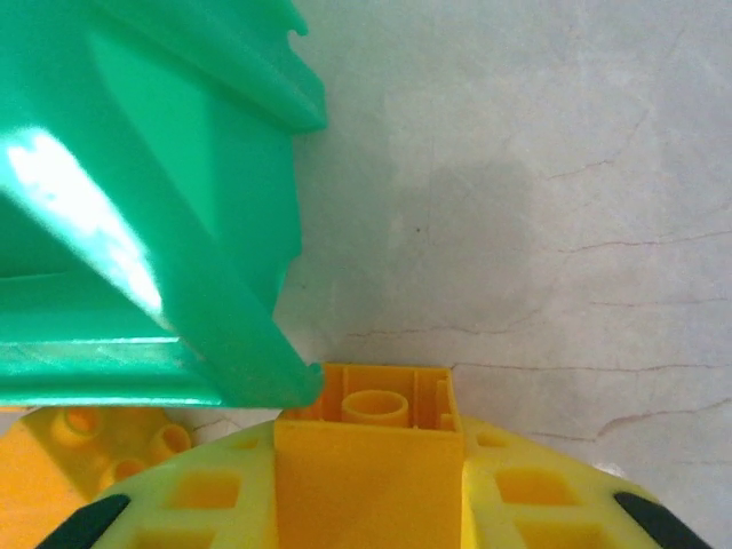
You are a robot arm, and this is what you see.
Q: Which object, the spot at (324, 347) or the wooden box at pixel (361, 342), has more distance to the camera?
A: wooden box not found
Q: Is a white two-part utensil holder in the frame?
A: no
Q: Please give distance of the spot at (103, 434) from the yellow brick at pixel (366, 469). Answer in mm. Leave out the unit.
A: 65
